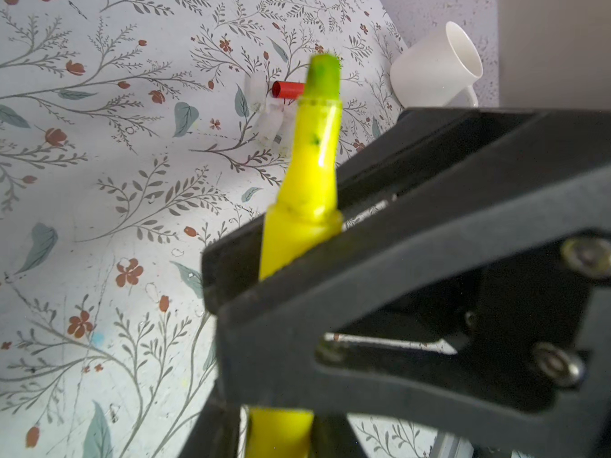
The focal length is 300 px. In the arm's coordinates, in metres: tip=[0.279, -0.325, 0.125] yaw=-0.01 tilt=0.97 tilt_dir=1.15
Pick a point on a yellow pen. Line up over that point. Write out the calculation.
Yellow pen: pixel (270, 443)
Going straight down, the gripper lands at: (172, 360)
Error right in the image ≈ -0.014 m (measured in the arm's xy plane; from this camera angle, the point appears right of the landing spot)
Error up in the image ≈ -0.008 m
Image right, in the arm's axes = (cos(yaw), sin(yaw)) = (cos(-0.01), sin(-0.01)) = (1.000, -0.010)
Image up, in the arm's axes = (-sin(yaw), cos(yaw)) = (0.010, 1.000)
Move = error right × image right + error up × image up = -0.014 × (1.000, -0.010) + (-0.008) × (0.010, 1.000) = (-0.014, -0.008) m
New position = tip + move = (0.279, -0.325) + (-0.014, -0.008) = (0.265, -0.333) m
Length of the move = √((-0.014)² + (-0.008)²) = 0.016 m
Already lined up (within 0.02 m)? 0.016 < 0.02, so yes
